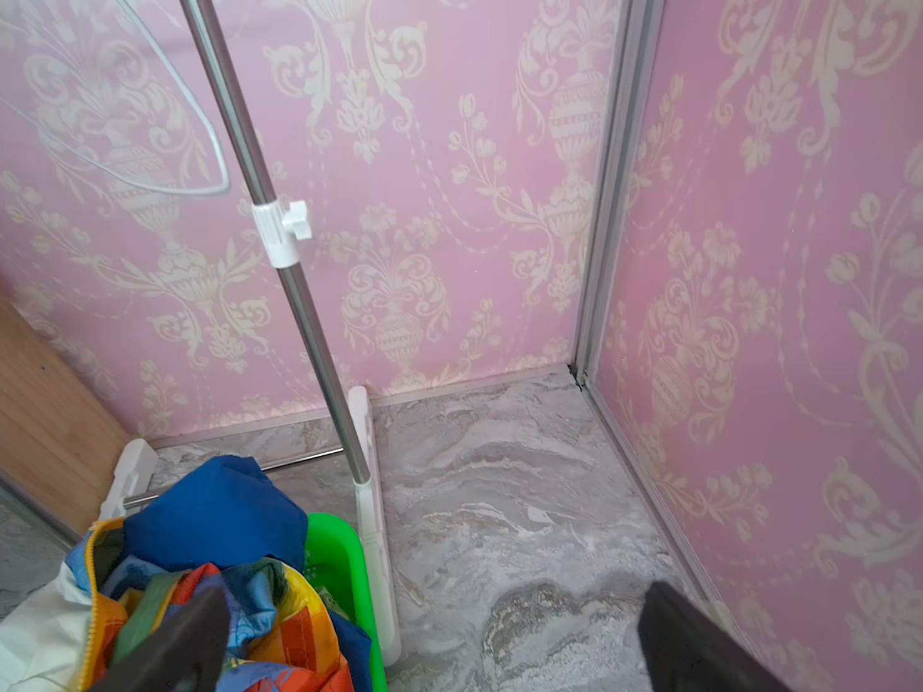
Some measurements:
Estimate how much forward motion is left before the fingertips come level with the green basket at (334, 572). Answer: 11.0 inches in the pointing direction.
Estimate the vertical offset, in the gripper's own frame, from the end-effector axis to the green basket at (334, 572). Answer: It's 13.0 inches down in the gripper's frame.
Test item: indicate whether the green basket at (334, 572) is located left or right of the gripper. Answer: Left, no doubt.
